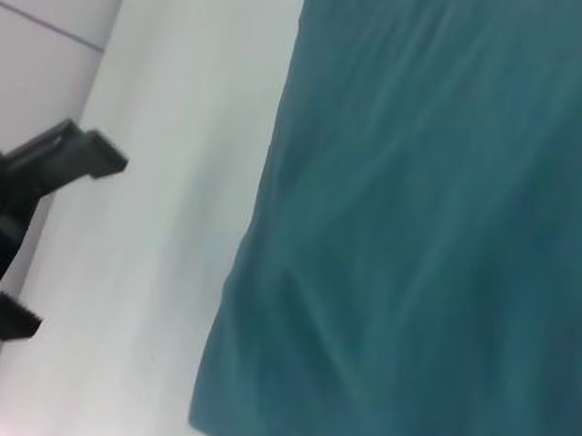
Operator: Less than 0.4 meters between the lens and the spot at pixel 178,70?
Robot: Nope
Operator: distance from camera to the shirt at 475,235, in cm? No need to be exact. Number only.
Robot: 30
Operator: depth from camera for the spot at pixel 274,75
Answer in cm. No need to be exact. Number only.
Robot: 50
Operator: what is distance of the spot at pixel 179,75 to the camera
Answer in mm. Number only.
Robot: 647
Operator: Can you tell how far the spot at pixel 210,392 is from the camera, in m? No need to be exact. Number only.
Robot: 0.43
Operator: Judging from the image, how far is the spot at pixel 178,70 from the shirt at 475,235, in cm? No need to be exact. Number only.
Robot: 41
